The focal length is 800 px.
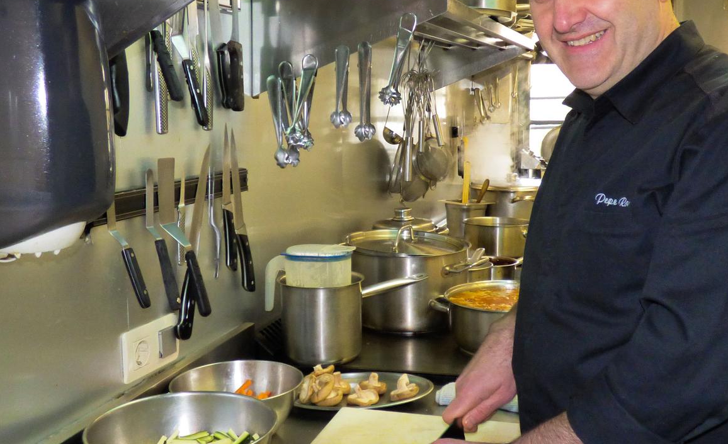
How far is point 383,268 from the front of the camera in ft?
7.19

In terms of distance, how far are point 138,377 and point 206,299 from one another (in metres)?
0.21

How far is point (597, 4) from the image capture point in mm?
1224

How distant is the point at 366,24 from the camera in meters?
1.79

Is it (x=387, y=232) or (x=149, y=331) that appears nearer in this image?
(x=149, y=331)

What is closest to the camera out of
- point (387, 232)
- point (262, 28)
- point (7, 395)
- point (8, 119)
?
point (8, 119)

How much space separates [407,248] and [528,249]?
35.0 inches

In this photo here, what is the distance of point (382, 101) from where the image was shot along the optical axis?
215 cm

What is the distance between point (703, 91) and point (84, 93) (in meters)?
0.82

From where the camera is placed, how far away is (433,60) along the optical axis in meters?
3.40

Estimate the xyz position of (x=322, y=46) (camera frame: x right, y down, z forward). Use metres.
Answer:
(-0.09, -0.40, 1.85)

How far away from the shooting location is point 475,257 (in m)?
2.48

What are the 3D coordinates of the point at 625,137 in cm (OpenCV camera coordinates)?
(41, -13, 123)

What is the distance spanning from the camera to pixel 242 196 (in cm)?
193

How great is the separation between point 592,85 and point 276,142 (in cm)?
98

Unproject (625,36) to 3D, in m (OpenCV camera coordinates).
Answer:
(0.42, -0.30, 1.24)

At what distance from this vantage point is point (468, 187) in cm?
372

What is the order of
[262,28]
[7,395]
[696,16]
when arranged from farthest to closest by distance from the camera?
[696,16]
[262,28]
[7,395]

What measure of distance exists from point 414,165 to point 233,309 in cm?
139

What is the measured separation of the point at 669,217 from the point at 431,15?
34.1 inches

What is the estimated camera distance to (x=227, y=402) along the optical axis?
1.39 m

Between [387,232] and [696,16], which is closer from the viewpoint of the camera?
[387,232]

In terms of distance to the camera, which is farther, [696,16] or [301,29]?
[696,16]
